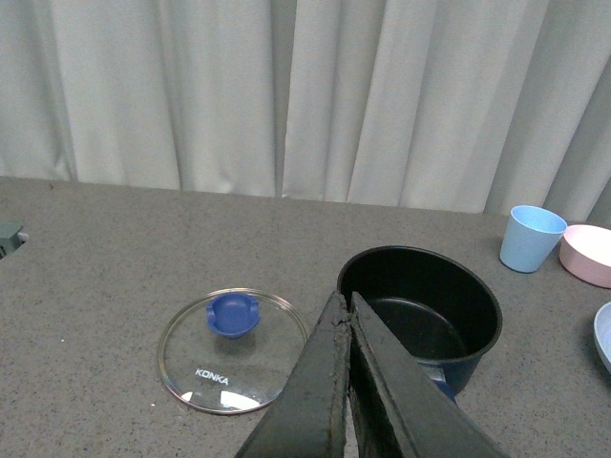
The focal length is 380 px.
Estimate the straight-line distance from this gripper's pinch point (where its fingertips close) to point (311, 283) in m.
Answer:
0.429

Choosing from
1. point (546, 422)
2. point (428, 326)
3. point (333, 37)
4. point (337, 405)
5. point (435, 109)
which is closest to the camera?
point (337, 405)

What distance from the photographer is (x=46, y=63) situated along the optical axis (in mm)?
627

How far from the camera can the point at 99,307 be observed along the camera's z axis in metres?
0.464

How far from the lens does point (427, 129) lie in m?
0.652

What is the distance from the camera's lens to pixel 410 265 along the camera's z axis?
1.539ft

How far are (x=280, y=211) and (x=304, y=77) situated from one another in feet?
0.750

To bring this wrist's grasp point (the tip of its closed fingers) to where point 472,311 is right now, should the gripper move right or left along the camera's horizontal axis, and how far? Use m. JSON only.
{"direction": "right", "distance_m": 0.177}

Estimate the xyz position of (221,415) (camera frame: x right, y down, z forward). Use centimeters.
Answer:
(-8.0, 17.1, 35.9)

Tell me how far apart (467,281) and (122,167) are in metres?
0.622

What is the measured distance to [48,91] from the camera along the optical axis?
2.142 ft

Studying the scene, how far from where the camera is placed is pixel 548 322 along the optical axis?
498 millimetres

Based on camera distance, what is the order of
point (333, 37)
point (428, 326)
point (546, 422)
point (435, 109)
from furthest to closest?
point (435, 109)
point (333, 37)
point (428, 326)
point (546, 422)

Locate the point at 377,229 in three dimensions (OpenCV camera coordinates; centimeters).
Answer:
(12.6, -1.0, 66.0)

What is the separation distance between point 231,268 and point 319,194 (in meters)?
0.255

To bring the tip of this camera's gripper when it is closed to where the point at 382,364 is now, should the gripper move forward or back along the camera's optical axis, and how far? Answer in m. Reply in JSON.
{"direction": "back", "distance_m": 0.030}

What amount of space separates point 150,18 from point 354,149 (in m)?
0.382

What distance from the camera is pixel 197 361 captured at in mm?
407

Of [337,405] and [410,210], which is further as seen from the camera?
[410,210]

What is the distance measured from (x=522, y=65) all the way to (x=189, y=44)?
20.60 inches

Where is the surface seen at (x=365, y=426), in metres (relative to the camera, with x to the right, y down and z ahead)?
(0.013, 0.040, 0.079)

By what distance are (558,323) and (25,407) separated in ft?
2.012

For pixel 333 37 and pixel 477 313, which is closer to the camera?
pixel 477 313

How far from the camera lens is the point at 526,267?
1.880ft

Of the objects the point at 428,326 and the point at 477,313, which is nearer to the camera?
the point at 477,313

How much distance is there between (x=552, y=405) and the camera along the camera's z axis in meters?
0.393

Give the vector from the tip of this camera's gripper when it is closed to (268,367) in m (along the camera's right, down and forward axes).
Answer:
(-0.049, 0.124, 0.305)
